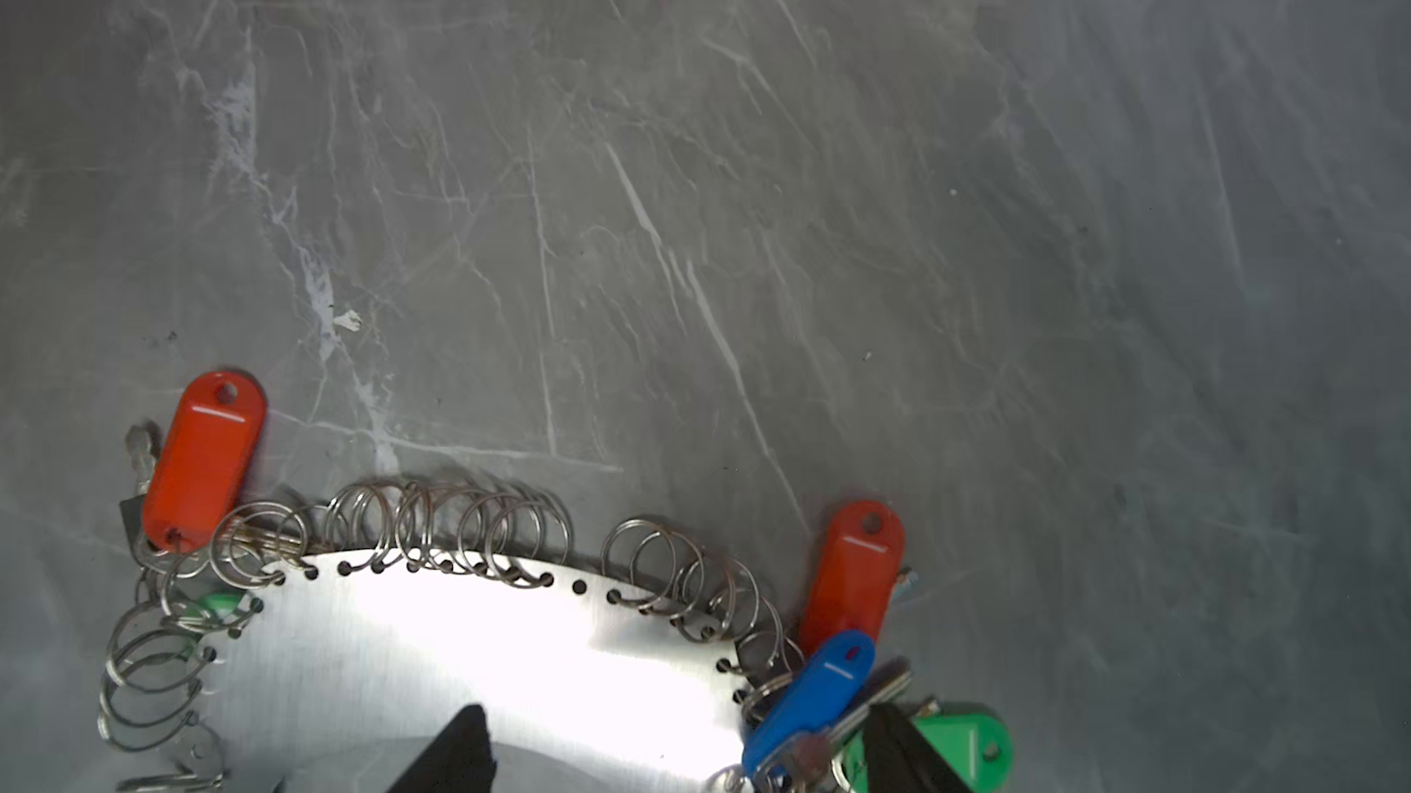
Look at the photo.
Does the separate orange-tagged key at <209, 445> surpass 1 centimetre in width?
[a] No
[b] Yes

[b]

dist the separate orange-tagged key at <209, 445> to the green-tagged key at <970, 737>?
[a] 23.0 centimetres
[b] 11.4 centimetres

[a]

